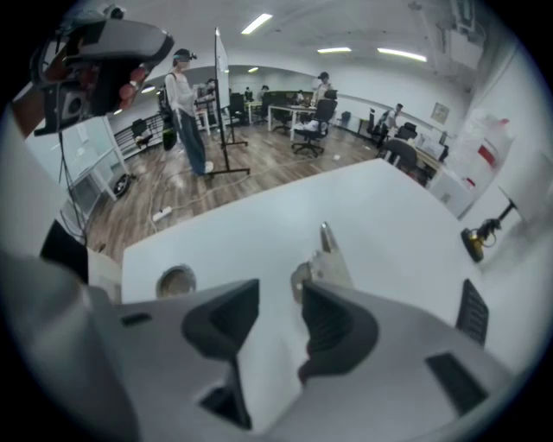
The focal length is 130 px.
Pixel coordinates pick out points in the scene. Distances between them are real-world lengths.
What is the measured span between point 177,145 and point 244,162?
2.517 m

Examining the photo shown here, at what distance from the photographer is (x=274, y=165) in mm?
1962

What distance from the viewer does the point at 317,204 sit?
0.248 meters

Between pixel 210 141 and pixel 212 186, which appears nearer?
pixel 212 186

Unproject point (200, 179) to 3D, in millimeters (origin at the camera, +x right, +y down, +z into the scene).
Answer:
(-1145, -539, 1620)

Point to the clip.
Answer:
(331, 257)

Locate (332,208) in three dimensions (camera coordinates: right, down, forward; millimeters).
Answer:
(102, -17, 243)

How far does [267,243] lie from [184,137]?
6.108 ft

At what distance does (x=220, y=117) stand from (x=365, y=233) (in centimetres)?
162.1

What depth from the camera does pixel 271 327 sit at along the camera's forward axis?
120mm

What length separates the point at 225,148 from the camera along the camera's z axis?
4.515ft

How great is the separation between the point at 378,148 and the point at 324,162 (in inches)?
117.76

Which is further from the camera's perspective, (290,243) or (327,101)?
(327,101)

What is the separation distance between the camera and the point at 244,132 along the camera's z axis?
3.258m

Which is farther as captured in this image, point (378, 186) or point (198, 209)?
point (198, 209)

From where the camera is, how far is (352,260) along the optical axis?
173 millimetres

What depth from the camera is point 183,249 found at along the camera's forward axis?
17.3 cm

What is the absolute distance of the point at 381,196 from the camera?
0.280 metres
